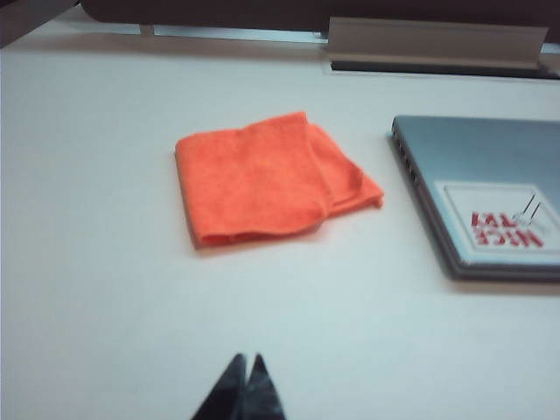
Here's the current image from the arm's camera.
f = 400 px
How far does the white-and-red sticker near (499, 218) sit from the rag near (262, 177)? 19.7 cm.
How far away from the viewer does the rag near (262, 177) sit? 35.8 cm.
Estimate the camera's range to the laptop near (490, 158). 38.4 cm.
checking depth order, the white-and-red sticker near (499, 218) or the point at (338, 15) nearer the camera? The white-and-red sticker near (499, 218).
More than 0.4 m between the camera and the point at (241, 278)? No.
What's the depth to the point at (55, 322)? 24.5 cm.
